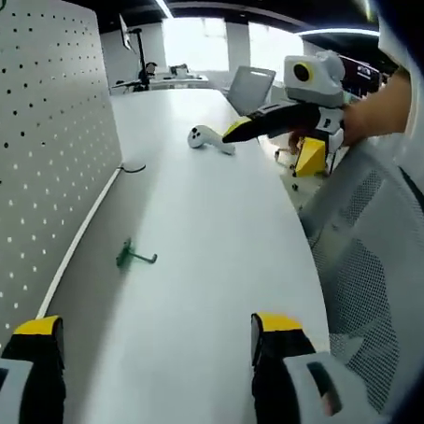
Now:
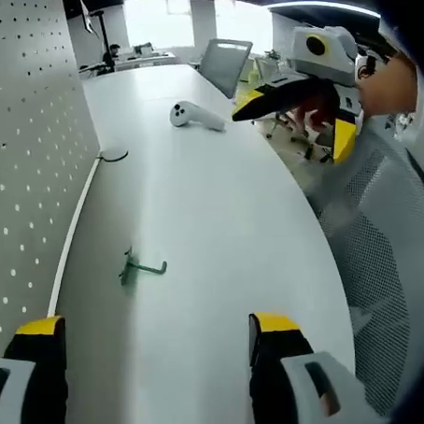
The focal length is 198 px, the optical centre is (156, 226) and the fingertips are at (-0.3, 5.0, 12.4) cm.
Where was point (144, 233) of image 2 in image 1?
[144, 228]
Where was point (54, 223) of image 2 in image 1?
[65, 225]
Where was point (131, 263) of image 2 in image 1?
[128, 251]
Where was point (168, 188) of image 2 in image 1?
[173, 197]
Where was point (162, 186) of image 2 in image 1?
[169, 196]
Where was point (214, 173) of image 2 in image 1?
[216, 190]
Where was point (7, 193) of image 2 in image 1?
[29, 193]
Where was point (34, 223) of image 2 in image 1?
[47, 220]
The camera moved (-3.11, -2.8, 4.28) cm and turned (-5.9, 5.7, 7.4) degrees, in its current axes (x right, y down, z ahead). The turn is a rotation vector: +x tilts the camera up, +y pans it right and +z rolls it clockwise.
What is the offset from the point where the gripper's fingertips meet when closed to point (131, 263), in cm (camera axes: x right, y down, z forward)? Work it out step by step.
Same point in image 1: (128, 251)
Lens distortion: small
Without the rotation = (128, 251) rotated by (5.9, -5.7, -7.4) degrees = (110, 235)
Shift in y = 235 - 263 = -28 px
Pixels from centre = 235 - 226 = 9 px
Depth = (focal length × move down - pixels from centre × move ahead) / shift = (198 × (-2.8) - 9 × 4.28) / (-28) = (-554.4 - 38.52) / (-28) = -592.92 / (-28) = 21.2 cm
Right of the camera = (x - centre x) × depth / focal length = (131 - 156) × 21.2 / 198 = -2.7 cm
Down from the camera = (y - centre y) × depth / focal length = (263 - 226) × 21.2 / 198 = 4.0 cm
From the fingertips = (right, down, depth) - fingertips = (-2.7, 4.0, 21.2) - (-0.3, 5.0, 12.4) = (-2.4, -1.0, 8.8) cm
Would the fingertips close on that exact spot? no
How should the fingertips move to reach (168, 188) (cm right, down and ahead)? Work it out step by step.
Same point in image 1: (173, 197)
Lens distortion: small
Without the rotation = (173, 197) rotated by (5.9, -5.7, -7.4) degrees = (148, 175)
Shift in x = 148 - 168 = -20 px
Pixels from centre = 148 - 156 = -8 px
Depth = (focal length × move right - pixels from centre × move ahead) / shift = (198 × (-3.11) - (-8) × 4.28) / (-20) = (-615.78 - (-34.24)) / (-20) = -581.54 / (-20) = 29.1 cm
Right of the camera ≈ 1.9 cm
Down from the camera ≈ -5.7 cm
From the fingertips = (right, down, depth) - fingertips = (1.9, -5.7, 29.1) - (-0.3, 5.0, 12.4) = (2.2, -10.7, 16.7) cm
Would the fingertips close on that exact spot? no
